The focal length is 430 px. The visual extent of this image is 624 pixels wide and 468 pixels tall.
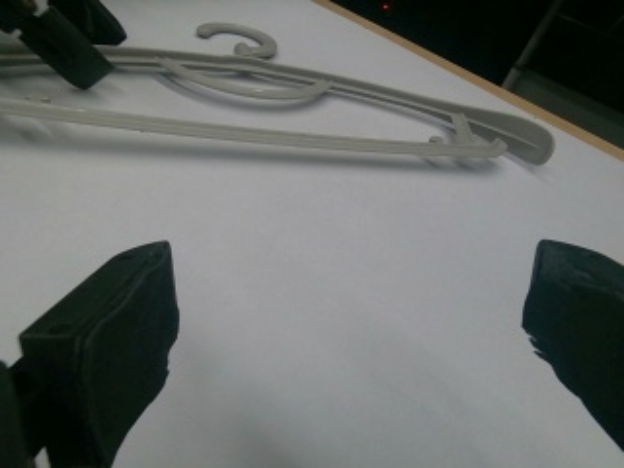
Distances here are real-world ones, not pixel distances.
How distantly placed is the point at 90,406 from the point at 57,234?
5.17 inches

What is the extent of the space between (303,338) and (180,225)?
0.07m

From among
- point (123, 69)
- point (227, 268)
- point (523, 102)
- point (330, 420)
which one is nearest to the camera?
point (330, 420)

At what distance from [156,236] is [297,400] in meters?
0.09

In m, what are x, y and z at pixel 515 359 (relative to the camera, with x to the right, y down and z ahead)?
(0.090, 0.055, 0.185)

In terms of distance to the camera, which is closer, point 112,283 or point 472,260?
point 112,283

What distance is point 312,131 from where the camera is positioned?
0.28 metres

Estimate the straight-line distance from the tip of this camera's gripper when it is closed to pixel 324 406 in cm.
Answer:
6.5

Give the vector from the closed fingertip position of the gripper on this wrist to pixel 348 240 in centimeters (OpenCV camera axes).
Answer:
(0.8, -0.3, 9.9)

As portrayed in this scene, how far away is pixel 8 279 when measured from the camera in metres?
0.15

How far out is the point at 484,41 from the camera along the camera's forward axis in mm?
1572

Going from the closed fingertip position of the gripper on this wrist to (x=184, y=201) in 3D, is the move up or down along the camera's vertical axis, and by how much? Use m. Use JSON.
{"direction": "up", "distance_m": 0.022}

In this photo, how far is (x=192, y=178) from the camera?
0.21 m

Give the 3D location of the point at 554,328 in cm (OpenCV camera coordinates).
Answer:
(4.9, 1.9, 8.5)

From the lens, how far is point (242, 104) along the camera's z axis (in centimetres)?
27.8

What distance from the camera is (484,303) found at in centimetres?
20.5

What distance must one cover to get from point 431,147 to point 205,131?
14.6 centimetres

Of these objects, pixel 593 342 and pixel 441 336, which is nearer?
pixel 593 342

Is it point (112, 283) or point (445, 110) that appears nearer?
point (112, 283)

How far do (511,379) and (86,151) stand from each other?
0.22 metres

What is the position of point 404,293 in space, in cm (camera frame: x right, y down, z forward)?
(4.3, 2.7, 19.6)

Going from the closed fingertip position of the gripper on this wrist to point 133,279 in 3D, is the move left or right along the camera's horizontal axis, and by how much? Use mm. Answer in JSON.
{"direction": "left", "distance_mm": 41}

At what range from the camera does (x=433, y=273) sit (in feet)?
0.69

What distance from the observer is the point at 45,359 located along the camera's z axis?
0.194ft

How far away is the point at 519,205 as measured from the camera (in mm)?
277

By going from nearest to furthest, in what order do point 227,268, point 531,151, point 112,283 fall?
1. point 112,283
2. point 227,268
3. point 531,151

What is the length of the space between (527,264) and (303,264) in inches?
5.20
